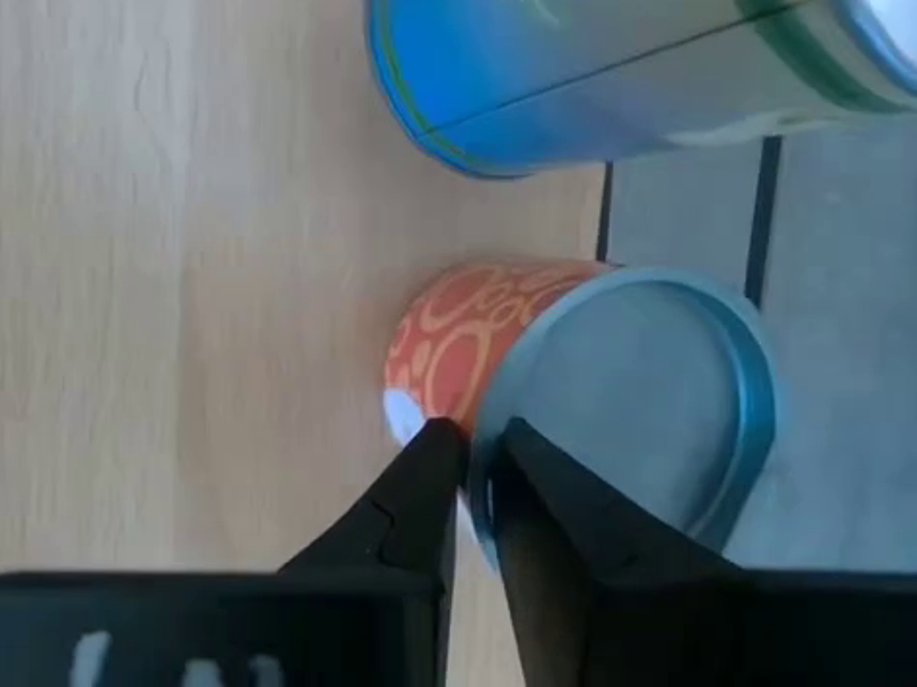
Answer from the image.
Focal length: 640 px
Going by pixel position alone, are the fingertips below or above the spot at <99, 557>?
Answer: above
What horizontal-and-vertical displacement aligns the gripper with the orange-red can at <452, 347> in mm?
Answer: left: 2 and up: 12
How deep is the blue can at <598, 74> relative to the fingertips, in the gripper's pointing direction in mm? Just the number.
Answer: 5
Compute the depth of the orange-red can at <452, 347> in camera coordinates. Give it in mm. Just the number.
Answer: 121
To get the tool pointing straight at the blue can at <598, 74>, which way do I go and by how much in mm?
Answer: right: 18 and up: 60
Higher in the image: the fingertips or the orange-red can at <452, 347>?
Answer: the orange-red can at <452, 347>
